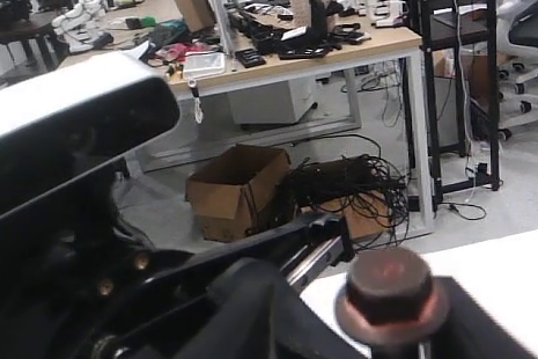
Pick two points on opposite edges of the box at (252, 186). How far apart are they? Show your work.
Real span ≈ 39.3 cm
Endpoints: (193, 211), (288, 171)
Span in pixels = sqrt((288 - 193)^2 + (211 - 171)^2) = 103 px
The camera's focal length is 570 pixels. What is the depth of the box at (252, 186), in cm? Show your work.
Distance = focal length * real span / span in pixels = 570 * 39.3 / 103 = 217.5 cm
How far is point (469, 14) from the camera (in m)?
2.169
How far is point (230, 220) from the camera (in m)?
2.108
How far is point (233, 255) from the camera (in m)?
0.203
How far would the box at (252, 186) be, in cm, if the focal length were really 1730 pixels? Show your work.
Distance = focal length * real span / span in pixels = 1730 * 39.3 / 103 = 660.1 cm
